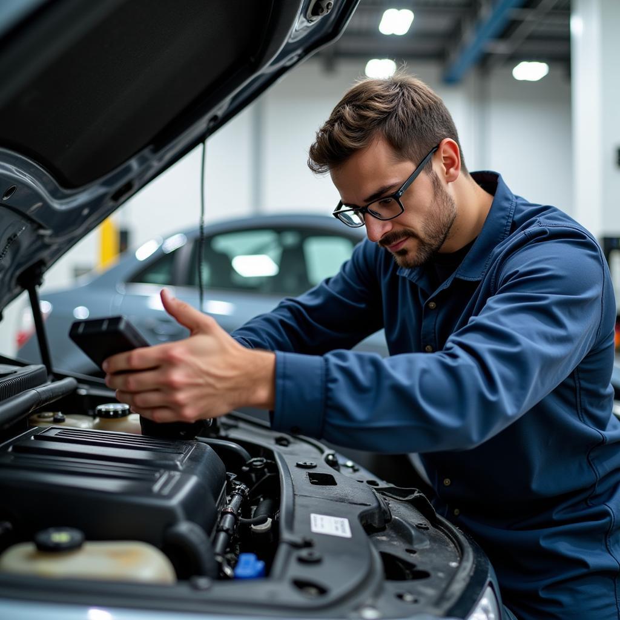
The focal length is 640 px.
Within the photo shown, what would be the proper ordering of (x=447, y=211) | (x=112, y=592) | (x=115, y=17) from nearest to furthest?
(x=112, y=592), (x=115, y=17), (x=447, y=211)

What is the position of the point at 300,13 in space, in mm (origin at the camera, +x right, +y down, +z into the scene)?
(-20, -602, 1290)

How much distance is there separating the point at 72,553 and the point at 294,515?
361mm

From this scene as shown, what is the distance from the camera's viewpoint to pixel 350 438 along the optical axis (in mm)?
898

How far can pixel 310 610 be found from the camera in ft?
2.35

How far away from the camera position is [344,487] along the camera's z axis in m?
1.25

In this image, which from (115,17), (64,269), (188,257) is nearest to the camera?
(115,17)

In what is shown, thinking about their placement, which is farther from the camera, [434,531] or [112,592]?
[434,531]

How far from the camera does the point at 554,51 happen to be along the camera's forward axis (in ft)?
29.5

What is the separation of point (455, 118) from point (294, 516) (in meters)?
8.63

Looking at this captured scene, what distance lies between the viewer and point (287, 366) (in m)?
0.89

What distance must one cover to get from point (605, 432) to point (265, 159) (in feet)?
26.6

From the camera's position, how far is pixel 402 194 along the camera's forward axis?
1319mm

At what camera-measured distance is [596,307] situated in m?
1.12

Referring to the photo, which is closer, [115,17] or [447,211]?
[115,17]

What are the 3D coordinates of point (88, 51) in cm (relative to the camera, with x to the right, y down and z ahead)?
(-34, -39, 96)

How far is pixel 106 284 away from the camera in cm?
303

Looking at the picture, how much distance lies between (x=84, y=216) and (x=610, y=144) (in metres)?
5.13

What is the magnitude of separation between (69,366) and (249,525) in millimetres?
2022

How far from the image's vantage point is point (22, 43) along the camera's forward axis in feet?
2.57

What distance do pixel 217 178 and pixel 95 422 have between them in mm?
7651

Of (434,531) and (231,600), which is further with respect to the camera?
(434,531)

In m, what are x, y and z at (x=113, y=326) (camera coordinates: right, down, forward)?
(-0.27, 0.02, 0.89)
